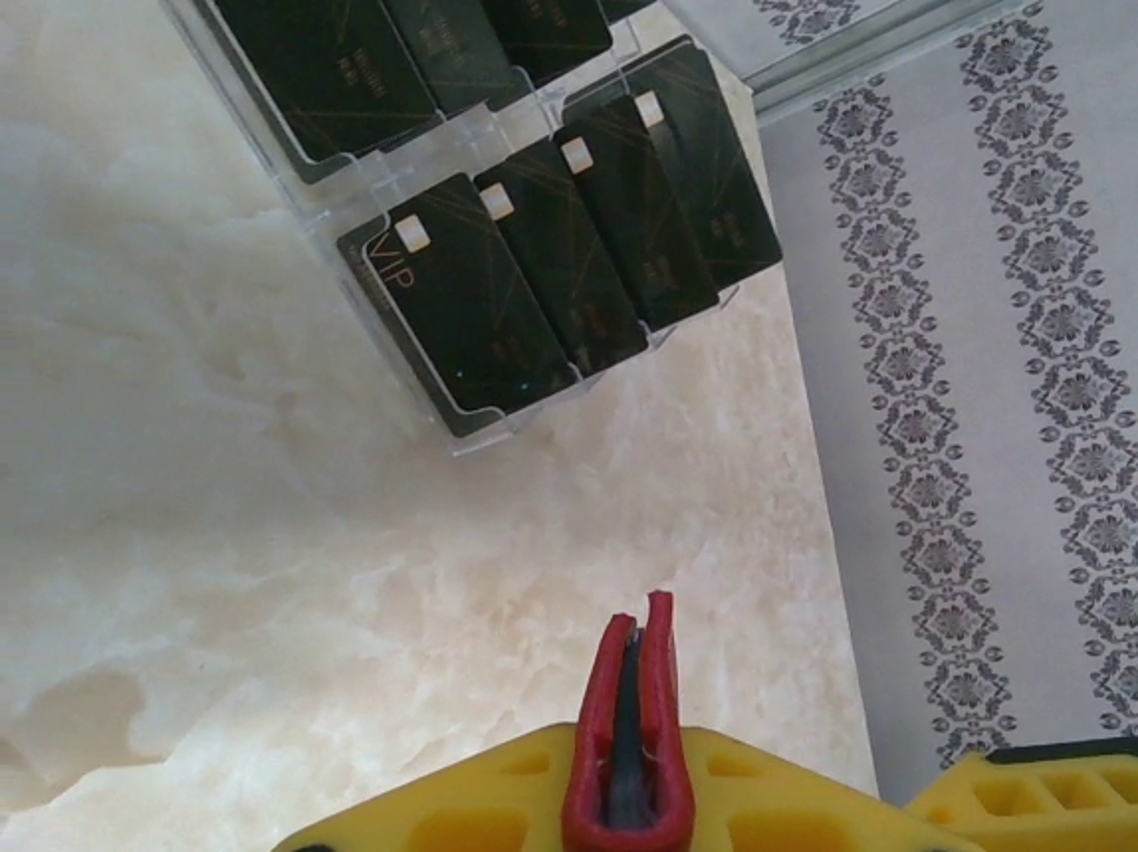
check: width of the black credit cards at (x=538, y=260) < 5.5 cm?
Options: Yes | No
Yes
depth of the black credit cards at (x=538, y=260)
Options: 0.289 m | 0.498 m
0.289 m
